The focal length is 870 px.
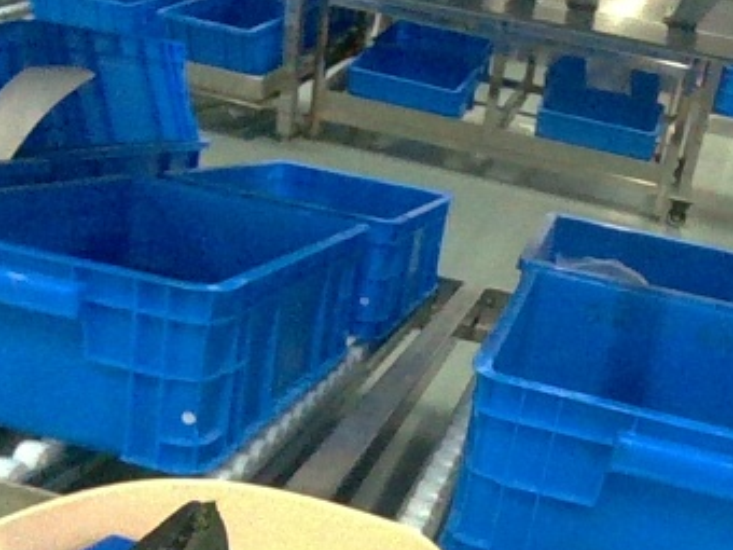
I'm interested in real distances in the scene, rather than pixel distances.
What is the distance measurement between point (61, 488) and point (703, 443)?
0.518 metres

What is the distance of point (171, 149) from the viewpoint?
144.0 centimetres

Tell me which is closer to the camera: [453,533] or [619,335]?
[453,533]

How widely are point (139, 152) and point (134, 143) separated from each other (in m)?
0.019

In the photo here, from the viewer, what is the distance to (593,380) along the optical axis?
1020mm

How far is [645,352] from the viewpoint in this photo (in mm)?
996

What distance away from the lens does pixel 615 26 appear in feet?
4.193

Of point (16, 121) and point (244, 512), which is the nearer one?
point (244, 512)

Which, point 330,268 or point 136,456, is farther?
point 330,268

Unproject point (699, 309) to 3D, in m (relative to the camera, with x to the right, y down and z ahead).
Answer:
(0.389, 0.039, 0.972)

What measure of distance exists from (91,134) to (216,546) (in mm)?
1250

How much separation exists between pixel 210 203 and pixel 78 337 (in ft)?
1.379

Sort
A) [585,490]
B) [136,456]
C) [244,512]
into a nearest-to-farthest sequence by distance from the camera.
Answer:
[244,512] < [585,490] < [136,456]

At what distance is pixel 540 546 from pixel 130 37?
1.069 metres

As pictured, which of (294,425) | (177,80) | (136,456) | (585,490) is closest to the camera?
(585,490)

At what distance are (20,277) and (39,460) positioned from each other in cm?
15.8

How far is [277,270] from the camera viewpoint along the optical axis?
0.787 metres

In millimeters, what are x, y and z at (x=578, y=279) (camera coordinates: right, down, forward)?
(252, 4, 1007)

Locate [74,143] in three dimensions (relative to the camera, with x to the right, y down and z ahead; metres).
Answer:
(-0.386, -0.173, 1.250)

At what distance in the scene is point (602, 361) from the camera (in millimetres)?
1013

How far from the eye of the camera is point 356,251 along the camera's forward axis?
1043 mm

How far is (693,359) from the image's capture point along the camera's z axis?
98.2 centimetres

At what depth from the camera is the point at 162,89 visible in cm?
146.3
